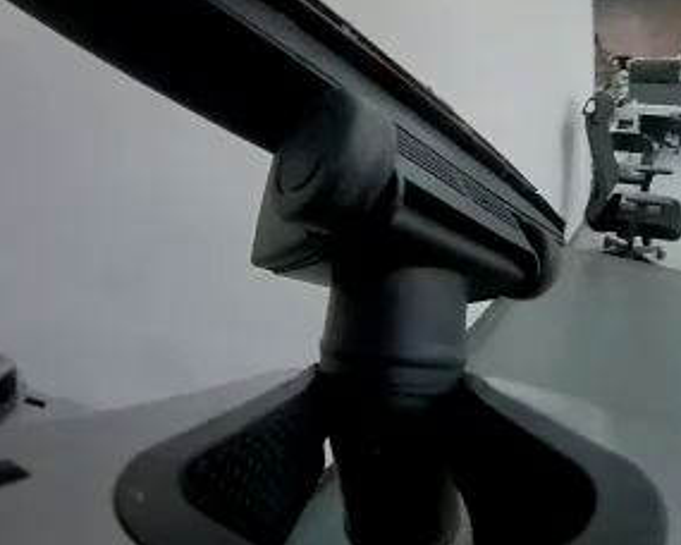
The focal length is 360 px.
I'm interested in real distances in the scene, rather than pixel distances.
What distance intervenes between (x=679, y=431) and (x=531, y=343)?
635 millimetres

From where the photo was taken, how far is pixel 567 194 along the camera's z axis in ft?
6.361

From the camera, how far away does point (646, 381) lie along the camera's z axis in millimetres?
1024

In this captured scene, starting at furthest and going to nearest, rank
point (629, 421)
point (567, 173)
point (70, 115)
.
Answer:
point (567, 173), point (629, 421), point (70, 115)

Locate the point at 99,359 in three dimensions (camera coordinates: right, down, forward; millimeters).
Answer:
(-386, 150, 551)

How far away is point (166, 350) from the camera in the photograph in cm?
62.2

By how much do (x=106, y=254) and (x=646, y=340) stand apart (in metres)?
1.723

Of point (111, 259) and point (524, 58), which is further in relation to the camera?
point (524, 58)

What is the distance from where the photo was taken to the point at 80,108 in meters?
0.423

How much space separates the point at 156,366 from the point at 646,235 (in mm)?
2192

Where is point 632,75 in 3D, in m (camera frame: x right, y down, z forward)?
(3.293, -2.139, 2.863)

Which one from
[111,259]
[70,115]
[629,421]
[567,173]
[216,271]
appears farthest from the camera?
[567,173]

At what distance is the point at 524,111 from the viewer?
127.4 centimetres

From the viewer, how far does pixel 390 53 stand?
0.738 metres

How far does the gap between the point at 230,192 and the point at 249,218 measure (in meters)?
0.061

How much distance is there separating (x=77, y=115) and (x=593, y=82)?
116.13 inches

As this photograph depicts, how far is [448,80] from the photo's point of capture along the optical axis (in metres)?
0.902

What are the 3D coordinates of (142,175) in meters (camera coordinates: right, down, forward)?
(-0.303, -0.134, 0.511)

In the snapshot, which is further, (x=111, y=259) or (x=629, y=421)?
(x=629, y=421)

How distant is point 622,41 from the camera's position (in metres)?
4.007

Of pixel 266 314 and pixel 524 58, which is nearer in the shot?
pixel 266 314

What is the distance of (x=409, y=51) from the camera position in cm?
77.5

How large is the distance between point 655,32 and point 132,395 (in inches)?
281.92
